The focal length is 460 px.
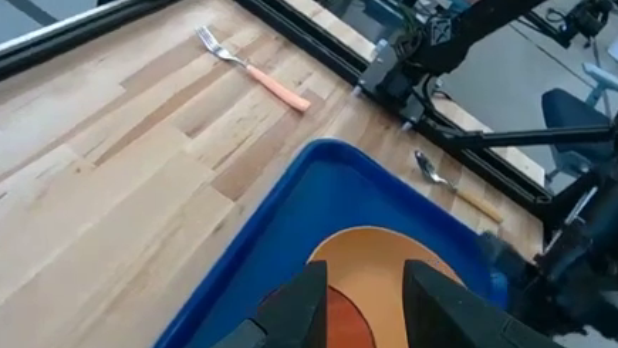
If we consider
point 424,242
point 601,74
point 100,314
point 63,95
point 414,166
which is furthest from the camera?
point 601,74

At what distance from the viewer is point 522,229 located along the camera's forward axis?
2.566ft

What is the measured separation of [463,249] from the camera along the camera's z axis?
2.201 ft

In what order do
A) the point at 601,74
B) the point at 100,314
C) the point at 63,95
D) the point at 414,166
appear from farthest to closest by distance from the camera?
the point at 601,74, the point at 414,166, the point at 63,95, the point at 100,314

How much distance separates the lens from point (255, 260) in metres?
0.51

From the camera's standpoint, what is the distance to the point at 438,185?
2.477 ft

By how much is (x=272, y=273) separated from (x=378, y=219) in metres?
0.20

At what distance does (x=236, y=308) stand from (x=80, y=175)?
211 millimetres

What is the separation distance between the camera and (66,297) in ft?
1.31

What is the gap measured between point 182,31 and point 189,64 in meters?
0.07

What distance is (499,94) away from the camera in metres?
3.02

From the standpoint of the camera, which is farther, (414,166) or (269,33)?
(269,33)

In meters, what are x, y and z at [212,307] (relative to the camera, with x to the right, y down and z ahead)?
(-0.094, 0.131, 0.447)

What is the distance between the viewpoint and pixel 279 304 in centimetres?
8.0

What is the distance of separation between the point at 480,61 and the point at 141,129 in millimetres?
3114

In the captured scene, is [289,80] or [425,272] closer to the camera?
[425,272]

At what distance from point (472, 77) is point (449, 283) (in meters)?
3.17

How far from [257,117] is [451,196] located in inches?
13.41

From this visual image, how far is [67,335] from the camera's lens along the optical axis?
37.9 cm

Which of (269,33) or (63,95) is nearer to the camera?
(63,95)

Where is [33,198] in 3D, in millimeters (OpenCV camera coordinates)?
(-261, 23, 443)

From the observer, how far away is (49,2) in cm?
198.9

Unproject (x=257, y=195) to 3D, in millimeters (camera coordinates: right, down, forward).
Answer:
(-62, 27, 570)
